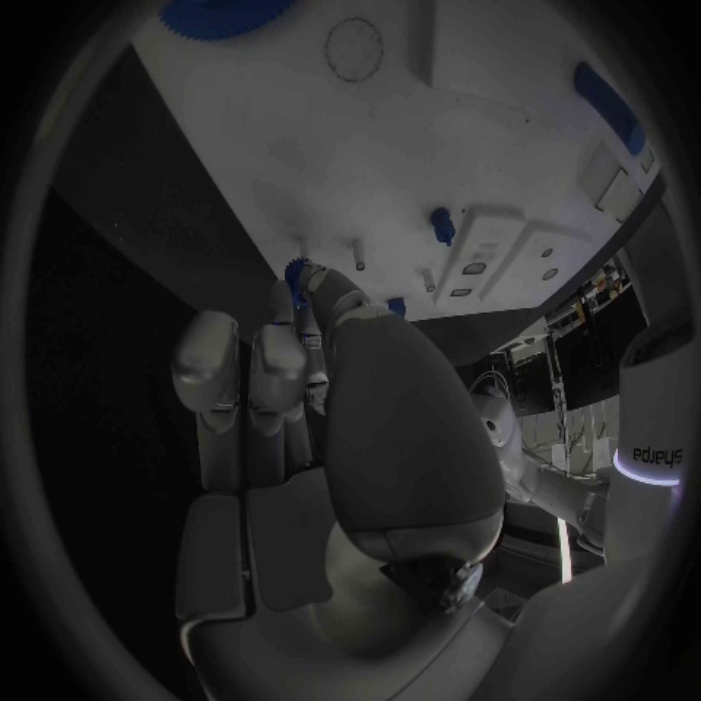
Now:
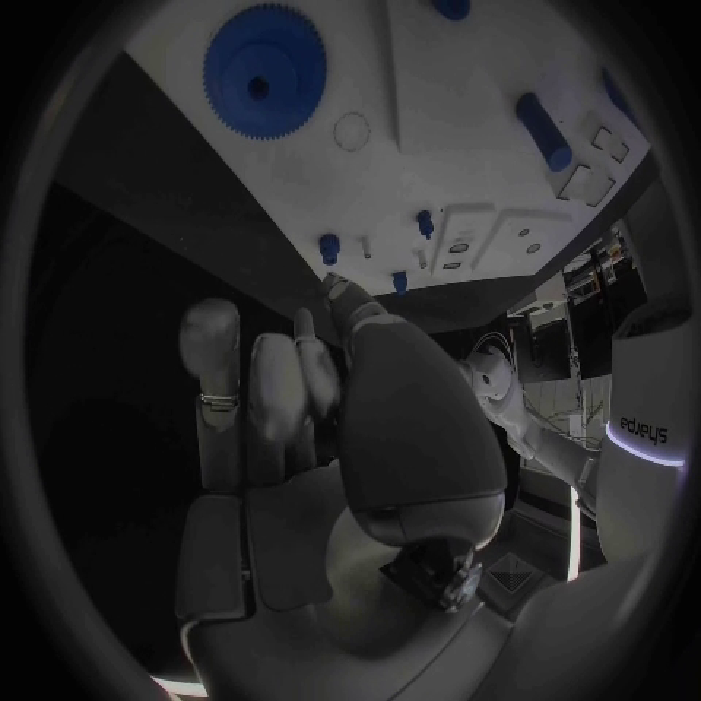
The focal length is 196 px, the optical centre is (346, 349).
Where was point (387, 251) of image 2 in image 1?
[386, 267]
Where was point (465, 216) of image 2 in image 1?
[492, 222]
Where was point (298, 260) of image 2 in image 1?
[264, 271]
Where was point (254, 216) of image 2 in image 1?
[201, 193]
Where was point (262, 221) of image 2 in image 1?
[211, 201]
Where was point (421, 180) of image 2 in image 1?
[446, 156]
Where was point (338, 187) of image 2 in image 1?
[324, 146]
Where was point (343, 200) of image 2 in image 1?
[331, 172]
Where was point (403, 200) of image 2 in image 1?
[418, 186]
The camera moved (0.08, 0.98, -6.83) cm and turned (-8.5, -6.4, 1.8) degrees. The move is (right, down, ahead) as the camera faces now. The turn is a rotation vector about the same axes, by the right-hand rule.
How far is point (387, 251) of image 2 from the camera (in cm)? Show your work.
Match in image 1: (386, 267)
Lens distortion: too large to triangulate
Depth by eye ≈ 22.1 cm
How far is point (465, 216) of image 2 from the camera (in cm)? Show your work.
Match in image 1: (492, 222)
Lens distortion: too large to triangulate
Depth by eye ≈ 15.3 cm
